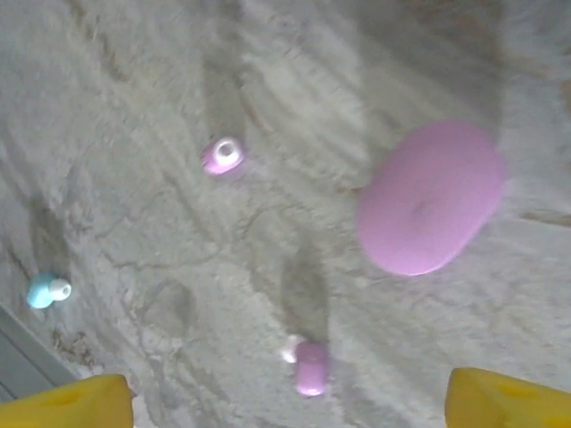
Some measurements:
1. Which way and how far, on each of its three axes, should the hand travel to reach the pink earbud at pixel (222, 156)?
1.1 in left, 0.3 in up and 5.2 in forward in the gripper frame.
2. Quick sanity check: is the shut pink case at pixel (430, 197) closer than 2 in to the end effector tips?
no
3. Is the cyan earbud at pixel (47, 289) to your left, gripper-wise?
yes
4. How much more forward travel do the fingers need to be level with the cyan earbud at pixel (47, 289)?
It's 6.2 in.
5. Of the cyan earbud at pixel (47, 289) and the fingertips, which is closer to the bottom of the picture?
The fingertips are closer to the bottom edge than the cyan earbud at pixel (47, 289).
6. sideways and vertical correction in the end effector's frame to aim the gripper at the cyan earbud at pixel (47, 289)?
To line the gripper up with the cyan earbud at pixel (47, 289) in its own frame, it should move 5.4 in left and 3.2 in down.
